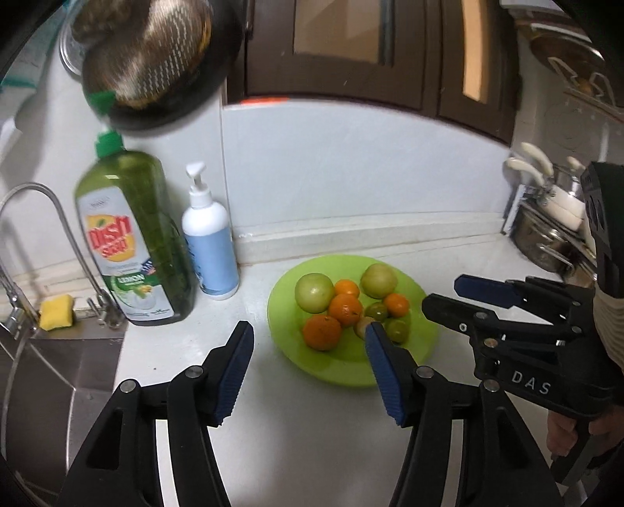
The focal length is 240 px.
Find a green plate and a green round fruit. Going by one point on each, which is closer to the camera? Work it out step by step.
Green plate: at (345, 365), depth ≈ 24.1 cm
Green round fruit: at (315, 293), depth ≈ 28.7 cm
Compare the depths: 24.1 < 28.7
Closer: green plate
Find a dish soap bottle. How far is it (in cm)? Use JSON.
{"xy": [204, 220], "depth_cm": 25.3}
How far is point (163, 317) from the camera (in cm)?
26.7
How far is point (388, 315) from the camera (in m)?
0.295
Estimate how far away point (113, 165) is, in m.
0.163
